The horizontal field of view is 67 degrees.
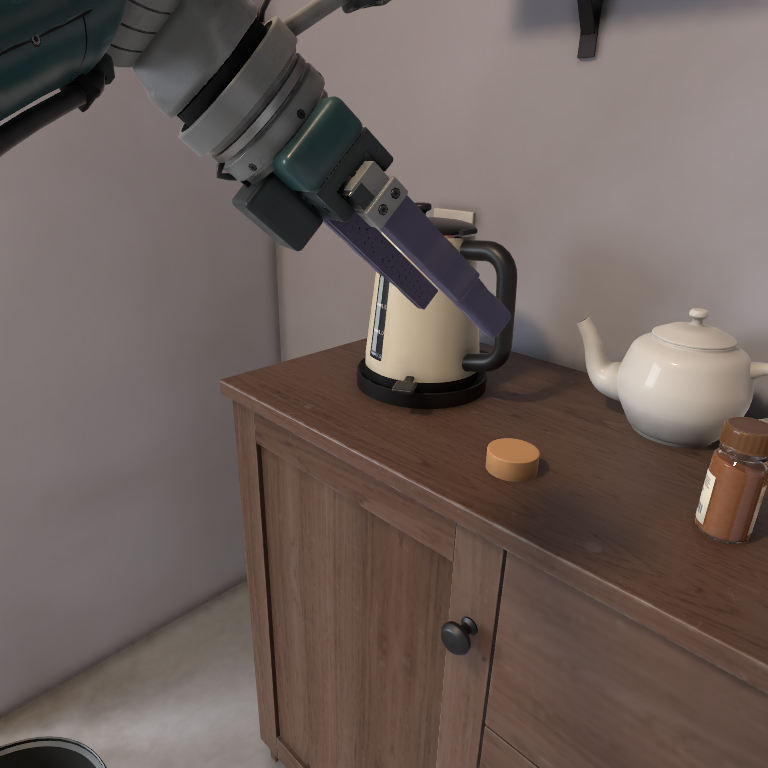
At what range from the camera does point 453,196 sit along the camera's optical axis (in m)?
0.961

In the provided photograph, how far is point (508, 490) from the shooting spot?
56.3 centimetres

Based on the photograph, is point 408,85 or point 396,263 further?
point 408,85

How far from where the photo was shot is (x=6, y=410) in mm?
1034

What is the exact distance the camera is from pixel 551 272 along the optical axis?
0.872 metres

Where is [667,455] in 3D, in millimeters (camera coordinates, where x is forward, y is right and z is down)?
(635, 312, 79)

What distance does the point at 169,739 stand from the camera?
115.6cm

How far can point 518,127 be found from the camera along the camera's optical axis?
0.849m

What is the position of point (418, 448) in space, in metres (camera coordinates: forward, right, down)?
(0.637, 0.038, 0.071)

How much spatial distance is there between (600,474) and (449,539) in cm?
17.0

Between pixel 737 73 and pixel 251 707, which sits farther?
pixel 251 707

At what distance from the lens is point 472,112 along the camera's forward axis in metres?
0.896

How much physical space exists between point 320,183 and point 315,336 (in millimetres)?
1075

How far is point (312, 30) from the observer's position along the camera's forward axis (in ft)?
3.567

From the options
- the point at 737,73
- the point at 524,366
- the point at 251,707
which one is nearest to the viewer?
the point at 737,73

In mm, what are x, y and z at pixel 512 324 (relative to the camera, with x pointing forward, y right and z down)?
(681, 151, -70)

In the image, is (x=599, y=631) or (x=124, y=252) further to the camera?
(x=124, y=252)

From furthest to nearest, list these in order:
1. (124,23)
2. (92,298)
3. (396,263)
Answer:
(92,298) > (396,263) > (124,23)

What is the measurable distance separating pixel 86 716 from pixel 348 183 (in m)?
1.357

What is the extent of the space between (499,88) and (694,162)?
30.7cm

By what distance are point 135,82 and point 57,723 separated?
49.69 inches

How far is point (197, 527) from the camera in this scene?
1.412m

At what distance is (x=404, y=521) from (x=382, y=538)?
0.205ft
